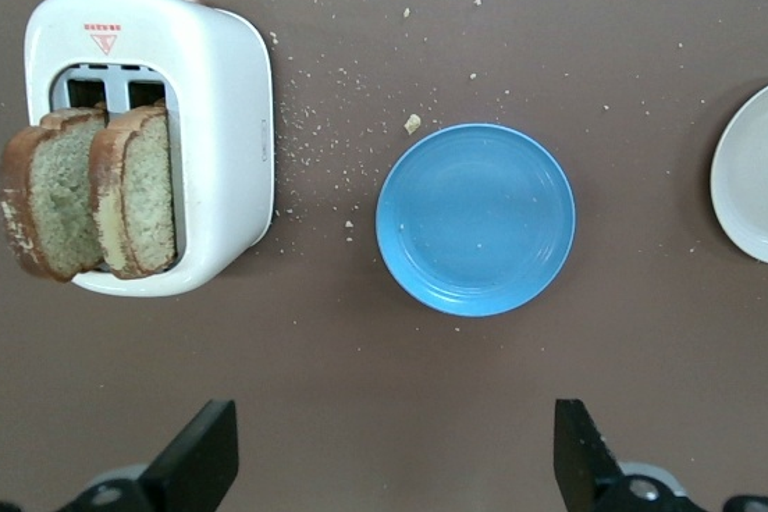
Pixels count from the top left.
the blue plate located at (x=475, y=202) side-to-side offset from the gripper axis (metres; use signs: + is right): +0.05
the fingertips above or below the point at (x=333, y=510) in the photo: above
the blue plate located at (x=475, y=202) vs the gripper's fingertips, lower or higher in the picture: higher
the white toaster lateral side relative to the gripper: left
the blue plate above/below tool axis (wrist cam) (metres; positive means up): +0.03
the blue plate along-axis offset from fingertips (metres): 0.39
